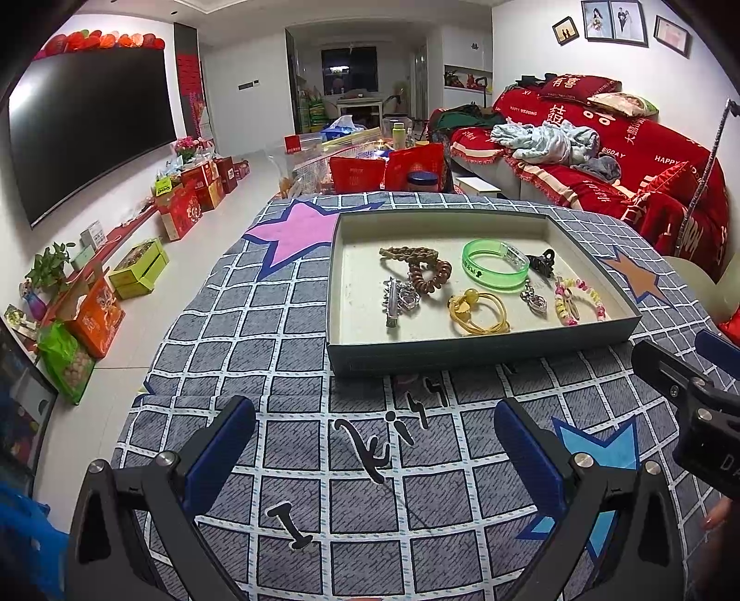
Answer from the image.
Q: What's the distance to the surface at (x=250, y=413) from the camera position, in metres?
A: About 0.097m from the camera.
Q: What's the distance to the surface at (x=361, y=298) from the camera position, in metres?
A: About 0.261m from the camera.
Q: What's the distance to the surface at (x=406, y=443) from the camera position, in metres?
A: About 0.161m from the camera.
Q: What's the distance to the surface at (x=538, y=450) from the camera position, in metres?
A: About 0.066m from the camera.
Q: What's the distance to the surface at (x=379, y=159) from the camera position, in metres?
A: About 0.662m from the camera.
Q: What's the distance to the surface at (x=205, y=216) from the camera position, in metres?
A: About 1.997m from the camera.
